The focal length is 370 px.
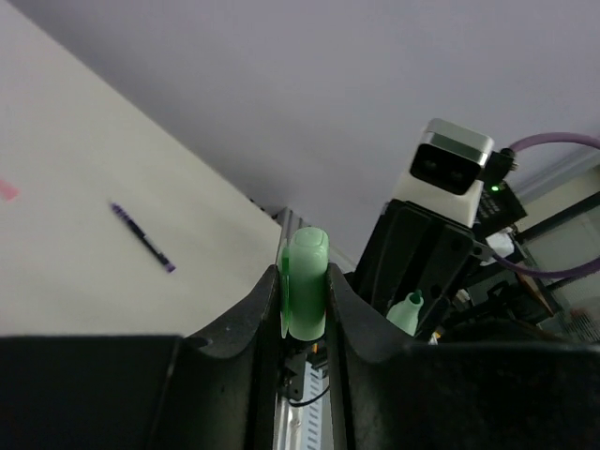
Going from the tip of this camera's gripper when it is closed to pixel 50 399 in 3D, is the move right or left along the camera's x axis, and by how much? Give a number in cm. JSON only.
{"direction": "left", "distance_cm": 2.0}

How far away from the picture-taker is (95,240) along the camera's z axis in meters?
0.43

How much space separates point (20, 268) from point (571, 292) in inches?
190.16

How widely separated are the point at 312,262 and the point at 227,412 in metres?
0.09

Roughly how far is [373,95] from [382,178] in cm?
17.7

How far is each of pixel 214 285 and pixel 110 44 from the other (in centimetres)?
46.7

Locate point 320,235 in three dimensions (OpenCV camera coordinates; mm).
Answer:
(6, 3, 141)

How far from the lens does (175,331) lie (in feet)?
1.46

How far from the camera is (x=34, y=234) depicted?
15.04 inches

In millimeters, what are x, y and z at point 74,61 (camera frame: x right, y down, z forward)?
(-365, -261, 573)

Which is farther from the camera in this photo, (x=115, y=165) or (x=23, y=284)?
(x=115, y=165)

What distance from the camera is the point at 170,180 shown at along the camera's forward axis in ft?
1.92

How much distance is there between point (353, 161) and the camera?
74.7 centimetres

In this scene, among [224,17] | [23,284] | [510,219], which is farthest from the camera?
[224,17]

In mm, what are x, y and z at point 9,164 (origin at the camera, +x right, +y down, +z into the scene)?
(-329, -69, 404)

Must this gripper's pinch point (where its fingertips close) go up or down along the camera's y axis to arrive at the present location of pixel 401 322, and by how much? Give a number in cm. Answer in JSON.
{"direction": "down", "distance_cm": 3.9}

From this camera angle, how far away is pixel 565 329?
382.1 centimetres

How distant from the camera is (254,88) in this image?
66.9cm

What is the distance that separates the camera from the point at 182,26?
2.012ft

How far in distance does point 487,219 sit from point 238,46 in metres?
0.52

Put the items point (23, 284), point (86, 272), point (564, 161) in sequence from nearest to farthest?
point (23, 284)
point (86, 272)
point (564, 161)

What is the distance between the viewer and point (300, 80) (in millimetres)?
654

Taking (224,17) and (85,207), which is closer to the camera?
(85,207)

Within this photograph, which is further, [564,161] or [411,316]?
[564,161]

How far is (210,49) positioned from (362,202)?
1.391 ft

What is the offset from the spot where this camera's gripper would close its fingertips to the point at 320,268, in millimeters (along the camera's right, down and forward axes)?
(7, -3, -14)

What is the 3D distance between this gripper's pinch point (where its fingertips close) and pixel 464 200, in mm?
152
